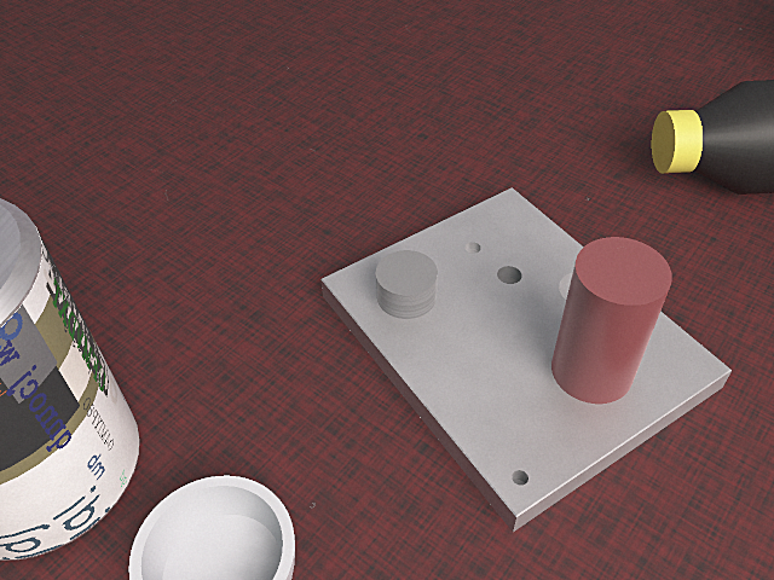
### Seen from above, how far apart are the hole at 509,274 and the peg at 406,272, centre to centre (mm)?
47

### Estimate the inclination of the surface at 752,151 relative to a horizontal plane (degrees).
70

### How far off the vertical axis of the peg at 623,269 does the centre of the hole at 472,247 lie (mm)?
80

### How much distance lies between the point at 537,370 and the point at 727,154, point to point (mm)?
149

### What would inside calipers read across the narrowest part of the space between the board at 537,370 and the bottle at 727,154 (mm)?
63

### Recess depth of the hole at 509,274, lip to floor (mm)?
7

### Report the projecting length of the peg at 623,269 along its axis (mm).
57

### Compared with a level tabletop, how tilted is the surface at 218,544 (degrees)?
0

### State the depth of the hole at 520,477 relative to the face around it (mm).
7

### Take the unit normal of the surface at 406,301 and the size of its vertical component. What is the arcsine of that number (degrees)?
1

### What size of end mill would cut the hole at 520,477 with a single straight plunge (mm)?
6

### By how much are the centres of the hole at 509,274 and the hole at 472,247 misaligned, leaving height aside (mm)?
23

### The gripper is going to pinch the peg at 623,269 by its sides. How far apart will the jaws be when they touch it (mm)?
32

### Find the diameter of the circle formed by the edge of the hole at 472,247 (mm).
7

